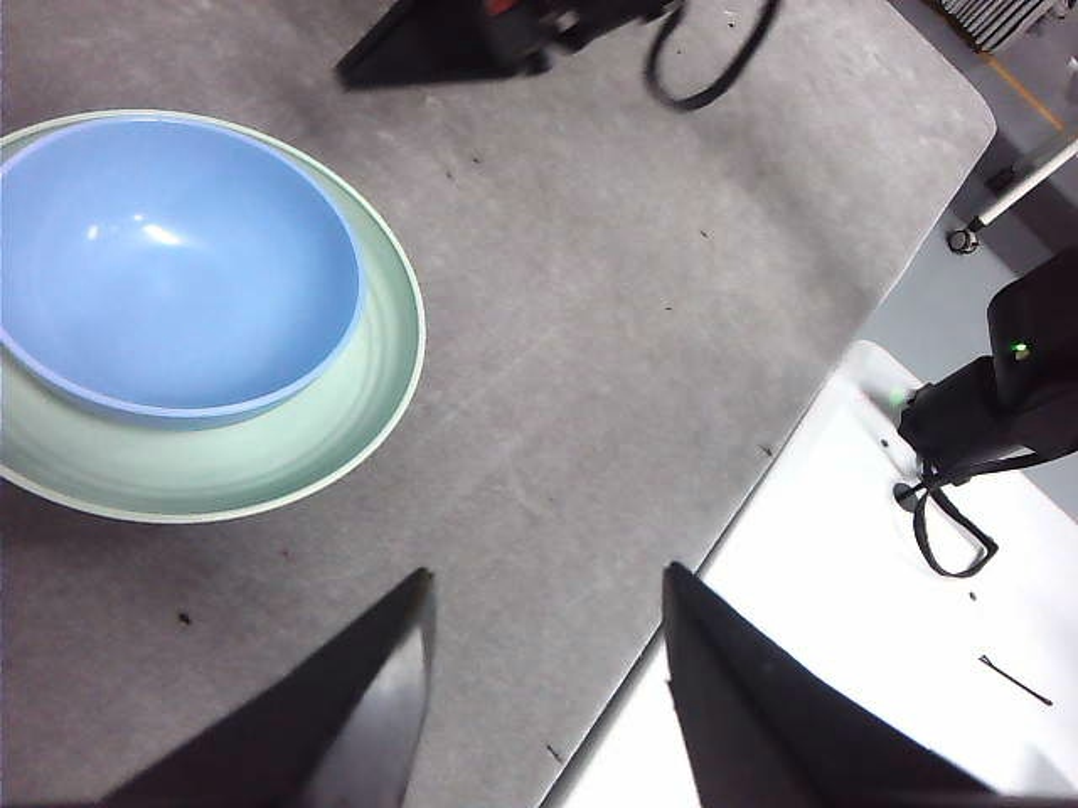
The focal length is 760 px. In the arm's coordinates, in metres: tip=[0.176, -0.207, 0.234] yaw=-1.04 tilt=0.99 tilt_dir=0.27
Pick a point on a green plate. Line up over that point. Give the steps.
Green plate: at (95, 463)
Going straight down, the gripper lands at: (350, 773)
Offset right in the picture ~ -0.109 m
Offset up in the picture ~ 0.092 m
Picture right, in the arm's axes = (cos(yaw), sin(yaw)) = (cos(-1.04), sin(-1.04)) = (0.506, -0.862)
Picture up, in the arm's axes = (-sin(yaw), cos(yaw)) = (0.862, 0.506)
Move = offset right * picture right + offset up * picture up = -0.109 * (0.506, -0.862) + 0.092 * (0.862, 0.506) = (0.024, 0.141) m
New position = tip + move = (0.176, -0.207) + (0.024, 0.141) = (0.200, -0.066) m
Length of the move = sqrt(0.024**2 + 0.141**2) = 0.143 m
Lined up before moving (within 0.02 m)? 0.143 >= 0.02, so no
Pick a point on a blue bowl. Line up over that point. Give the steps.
Blue bowl: at (181, 287)
Going straight down, the gripper lands at: (350, 773)
Offset right in the picture ~ -0.104 m
Offset up in the picture ~ 0.189 m
Picture right, in the arm's axes = (cos(yaw), sin(yaw)) = (cos(-1.04), sin(-1.04)) = (0.506, -0.862)
Picture up, in the arm's axes = (-sin(yaw), cos(yaw)) = (0.862, 0.506)
Move = offset right * picture right + offset up * picture up = -0.104 * (0.506, -0.862) + 0.189 * (0.862, 0.506) = (0.110, 0.185) m
New position = tip + move = (0.176, -0.207) + (0.110, 0.185) = (0.286, -0.022) m
Length of the move = sqrt(0.110**2 + 0.185**2) = 0.215 m
Lined up before moving (within 0.02 m)? 0.215 >= 0.02, so no
